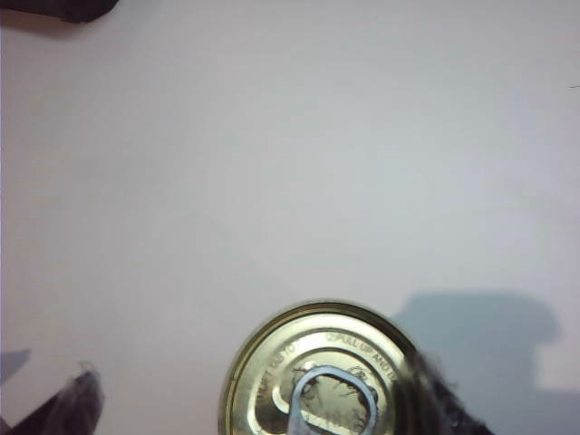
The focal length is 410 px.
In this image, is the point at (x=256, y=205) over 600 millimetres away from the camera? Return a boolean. False
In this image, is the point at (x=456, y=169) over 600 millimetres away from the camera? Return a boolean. False
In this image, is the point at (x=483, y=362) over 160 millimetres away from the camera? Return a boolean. True
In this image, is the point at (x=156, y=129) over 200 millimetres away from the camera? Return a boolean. True
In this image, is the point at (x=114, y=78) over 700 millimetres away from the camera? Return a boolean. False
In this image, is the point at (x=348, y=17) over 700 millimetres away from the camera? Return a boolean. False
